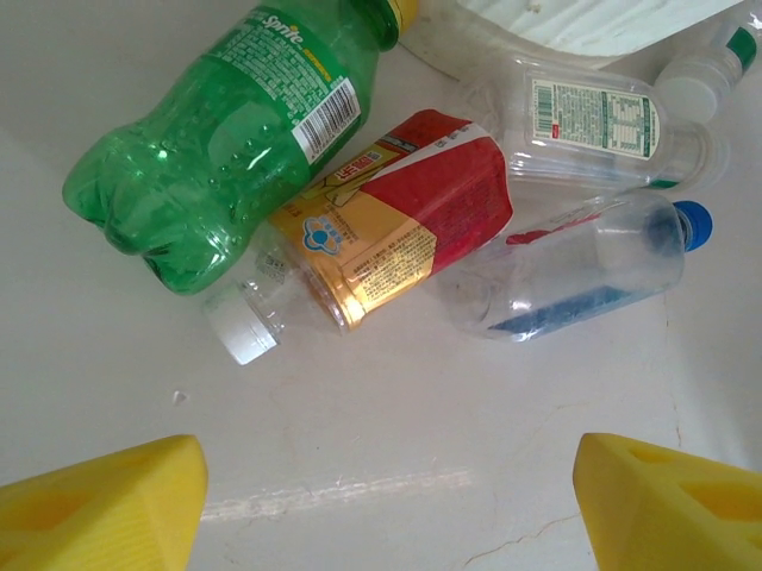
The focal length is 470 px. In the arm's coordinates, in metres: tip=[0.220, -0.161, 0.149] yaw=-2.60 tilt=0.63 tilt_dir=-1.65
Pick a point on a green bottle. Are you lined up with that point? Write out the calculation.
Green bottle: at (179, 184)
Where the gripper would land if it went straight down: (276, 374)
Offset right in the image ≈ -0.041 m
Offset up in the image ≈ 0.071 m
Image right, in the arm's axes = (cos(yaw), sin(yaw)) = (cos(-2.60), sin(-2.60)) = (-0.857, -0.516)
Image up, in the arm's axes = (-sin(yaw), cos(yaw)) = (0.516, -0.857)
Move = offset right × image right + offset up × image up = -0.041 × (-0.857, -0.516) + 0.071 × (0.516, -0.857) = (0.072, -0.040) m
Goal = tip + move = (0.220, -0.161) + (0.072, -0.040) = (0.292, -0.201) m
Length of the move = √(0.072² + (-0.040)²) = 0.082 m
Lined up (within 0.02 m)? 0.082 ≥ 0.02, so no
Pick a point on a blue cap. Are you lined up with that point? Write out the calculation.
Blue cap: at (697, 223)
Where the gripper would land if it went straight down: (276, 374)
Offset right in the image ≈ 0.226 m
Offset up in the image ≈ 0.077 m
Image right, in the arm's axes = (cos(yaw), sin(yaw)) = (cos(-2.60), sin(-2.60)) = (-0.857, -0.516)
Image up, in the arm's axes = (-sin(yaw), cos(yaw)) = (0.516, -0.857)
Move = offset right × image right + offset up × image up = 0.226 × (-0.857, -0.516) + 0.077 × (0.516, -0.857) = (-0.154, -0.183) m
Goal = tip + move = (0.220, -0.161) + (-0.154, -0.183) = (0.066, -0.344) m
Length of the move = √((-0.154)² + (-0.183)²) = 0.239 m
Lined up (within 0.02 m)? 0.239 ≥ 0.02, so no
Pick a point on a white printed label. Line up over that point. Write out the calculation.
White printed label: at (614, 121)
Where the gripper would land if it went straight down: (276, 374)
Offset right in the image ≈ 0.145 m
Offset up in the image ≈ 0.116 m
Image right, in the arm's axes = (cos(yaw), sin(yaw)) = (cos(-2.60), sin(-2.60)) = (-0.857, -0.516)
Image up, in the arm's axes = (-sin(yaw), cos(yaw)) = (0.516, -0.857)
Move = offset right × image right + offset up × image up = 0.145 × (-0.857, -0.516) + 0.116 × (0.516, -0.857) = (-0.064, -0.174) m
Goal = tip + move = (0.220, -0.161) + (-0.064, -0.174) = (0.156, -0.335) m
Length of the move = √((-0.064)² + (-0.174)²) = 0.185 m
Lined up before the move (within 0.02 m)? 0.185 ≥ 0.02, so no
